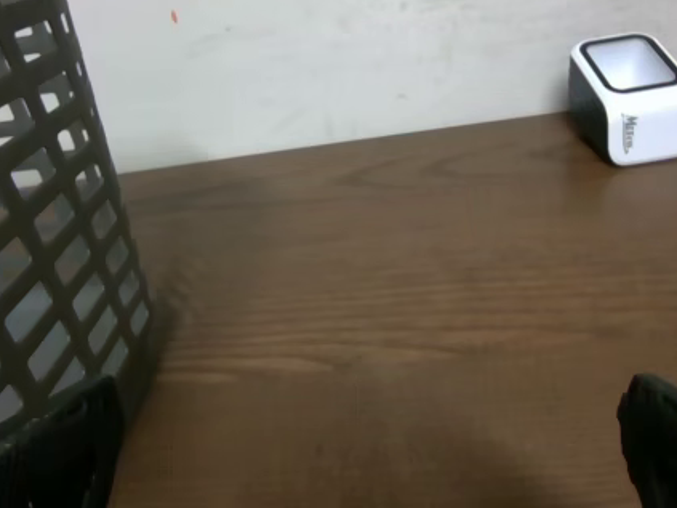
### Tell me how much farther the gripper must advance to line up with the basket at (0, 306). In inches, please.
3.6 in

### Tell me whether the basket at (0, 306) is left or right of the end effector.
Left

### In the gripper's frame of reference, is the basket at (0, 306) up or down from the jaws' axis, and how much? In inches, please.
Down 1.7 in

